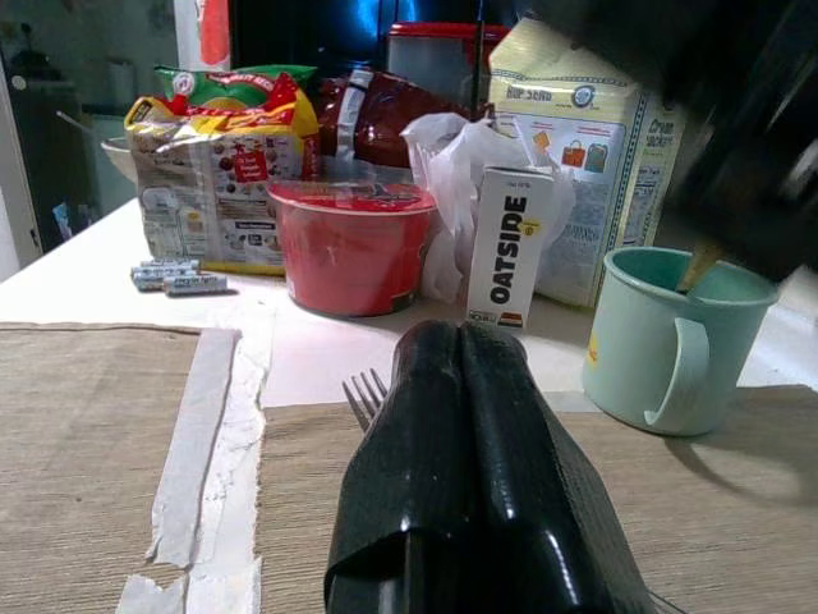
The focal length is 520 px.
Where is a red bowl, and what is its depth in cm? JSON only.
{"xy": [353, 242], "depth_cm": 35.8}
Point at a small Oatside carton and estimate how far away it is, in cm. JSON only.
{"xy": [511, 247], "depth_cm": 36.0}
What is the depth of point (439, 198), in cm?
35.9
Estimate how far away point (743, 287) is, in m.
0.29
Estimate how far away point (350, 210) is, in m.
0.35
